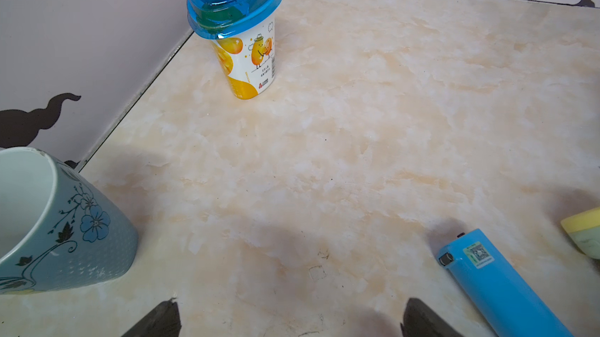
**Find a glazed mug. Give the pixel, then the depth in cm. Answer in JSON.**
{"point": [17, 220], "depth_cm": 18}

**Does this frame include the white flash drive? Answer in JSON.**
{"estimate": false}

